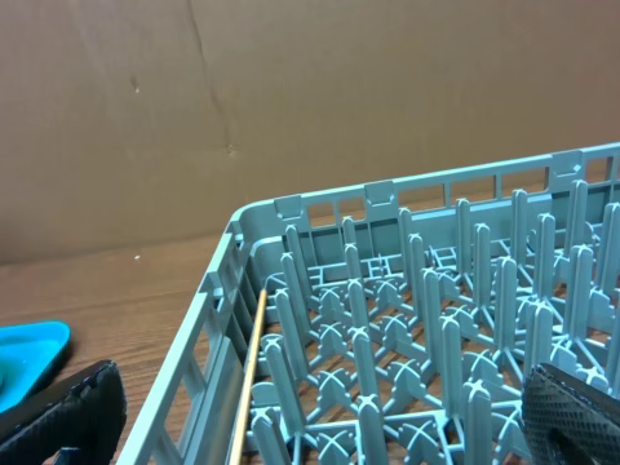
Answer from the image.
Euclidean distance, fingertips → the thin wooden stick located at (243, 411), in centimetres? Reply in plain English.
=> The gap between the jaw tips and the thin wooden stick located at (243, 411) is about 22.7 centimetres.
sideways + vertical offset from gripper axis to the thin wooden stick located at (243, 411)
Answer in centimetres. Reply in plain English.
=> To center the thin wooden stick located at (243, 411) on the tool axis, the gripper moves 5.6 centimetres left and 16.7 centimetres down.
